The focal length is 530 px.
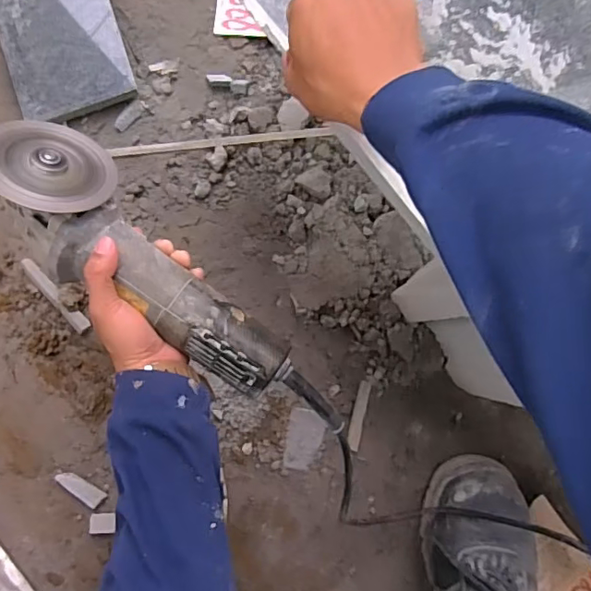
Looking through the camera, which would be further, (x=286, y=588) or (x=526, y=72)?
(x=286, y=588)

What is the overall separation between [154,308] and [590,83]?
1.235 feet

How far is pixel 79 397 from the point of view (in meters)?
0.561

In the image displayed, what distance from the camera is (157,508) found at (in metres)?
0.328

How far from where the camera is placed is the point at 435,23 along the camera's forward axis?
0.442m

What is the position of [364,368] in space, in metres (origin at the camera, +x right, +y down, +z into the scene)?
(0.072, 0.085, 0.626)

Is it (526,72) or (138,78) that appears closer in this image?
(526,72)

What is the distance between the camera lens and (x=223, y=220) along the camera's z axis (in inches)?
24.25

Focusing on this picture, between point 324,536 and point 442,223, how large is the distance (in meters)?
0.449

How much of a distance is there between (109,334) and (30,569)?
346 mm

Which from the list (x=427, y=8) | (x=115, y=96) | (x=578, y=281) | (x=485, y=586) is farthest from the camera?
(x=115, y=96)

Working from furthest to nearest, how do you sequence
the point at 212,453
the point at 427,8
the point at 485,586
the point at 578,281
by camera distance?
the point at 485,586 > the point at 427,8 > the point at 212,453 > the point at 578,281

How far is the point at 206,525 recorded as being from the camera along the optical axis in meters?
0.342

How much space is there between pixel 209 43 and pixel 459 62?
0.330m

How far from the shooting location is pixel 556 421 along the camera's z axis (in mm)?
229

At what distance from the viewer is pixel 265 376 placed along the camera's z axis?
0.392m

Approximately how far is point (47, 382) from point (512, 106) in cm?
51.1

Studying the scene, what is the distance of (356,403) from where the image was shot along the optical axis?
2.017 ft

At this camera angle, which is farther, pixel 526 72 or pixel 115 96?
pixel 115 96

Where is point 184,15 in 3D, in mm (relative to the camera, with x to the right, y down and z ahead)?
(-141, -344, 640)

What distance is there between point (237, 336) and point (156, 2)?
48.3cm

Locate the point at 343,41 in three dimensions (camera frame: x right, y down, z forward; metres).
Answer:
(0.025, -0.151, 0.327)

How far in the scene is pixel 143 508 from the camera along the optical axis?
1.072 feet
